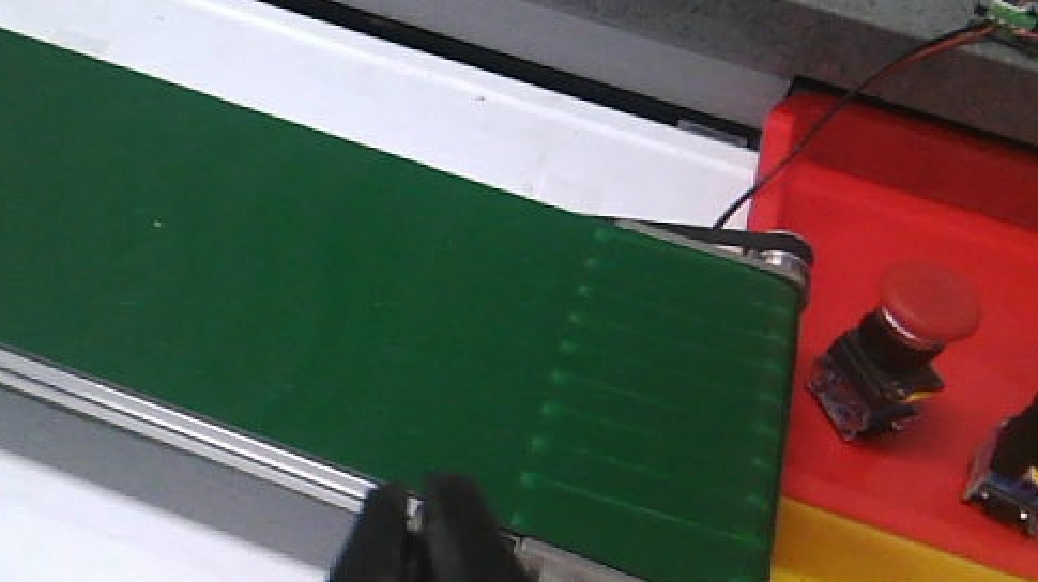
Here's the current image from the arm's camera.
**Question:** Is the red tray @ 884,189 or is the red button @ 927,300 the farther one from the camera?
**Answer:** red tray

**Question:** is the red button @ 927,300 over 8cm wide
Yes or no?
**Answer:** no

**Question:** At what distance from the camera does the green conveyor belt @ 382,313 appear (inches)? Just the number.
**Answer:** 15.0

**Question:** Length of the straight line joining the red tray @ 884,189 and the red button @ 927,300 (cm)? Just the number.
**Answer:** 17.4

